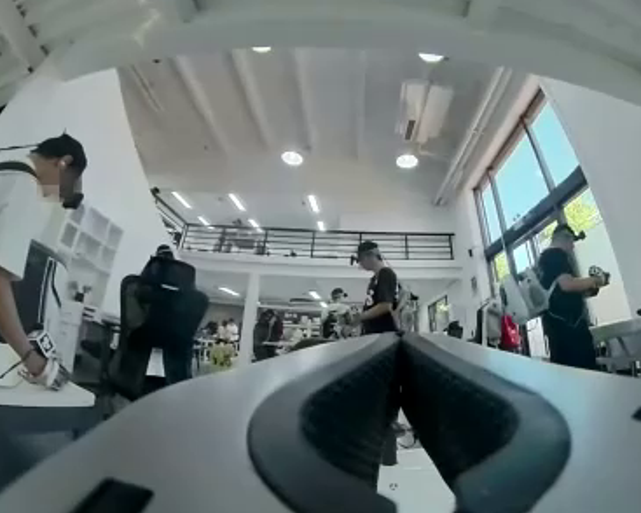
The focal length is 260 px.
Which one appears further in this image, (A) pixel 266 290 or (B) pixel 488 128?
(A) pixel 266 290

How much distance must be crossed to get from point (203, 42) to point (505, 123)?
464.3 centimetres

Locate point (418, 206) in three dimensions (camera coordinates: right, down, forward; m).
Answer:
(2.531, -1.281, 6.456)

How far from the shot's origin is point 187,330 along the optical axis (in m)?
1.56

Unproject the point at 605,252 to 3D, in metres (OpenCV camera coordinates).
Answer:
(3.125, 0.115, 1.867)

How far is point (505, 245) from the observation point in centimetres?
407.1

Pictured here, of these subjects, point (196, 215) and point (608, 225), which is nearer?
point (608, 225)

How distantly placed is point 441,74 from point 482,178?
8.639ft

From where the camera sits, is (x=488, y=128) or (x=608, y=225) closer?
(x=608, y=225)

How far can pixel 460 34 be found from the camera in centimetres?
99.8

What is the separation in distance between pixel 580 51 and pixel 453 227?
5646 millimetres

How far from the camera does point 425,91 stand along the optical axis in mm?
3884

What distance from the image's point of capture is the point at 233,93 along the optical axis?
218.04 inches

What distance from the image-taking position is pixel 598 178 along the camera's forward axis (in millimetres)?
1667

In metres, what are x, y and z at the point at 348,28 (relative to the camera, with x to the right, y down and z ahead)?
(0.077, -1.239, 1.122)

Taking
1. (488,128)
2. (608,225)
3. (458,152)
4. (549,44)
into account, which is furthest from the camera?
(458,152)

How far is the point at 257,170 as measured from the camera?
7.13 m

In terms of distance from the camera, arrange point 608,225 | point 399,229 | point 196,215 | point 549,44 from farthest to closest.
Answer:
point 196,215, point 399,229, point 608,225, point 549,44

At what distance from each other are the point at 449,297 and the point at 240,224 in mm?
6012

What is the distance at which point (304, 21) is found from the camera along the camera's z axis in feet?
3.71

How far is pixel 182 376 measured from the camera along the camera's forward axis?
1.51m

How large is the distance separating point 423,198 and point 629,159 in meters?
5.31

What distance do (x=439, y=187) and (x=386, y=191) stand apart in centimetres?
148.3
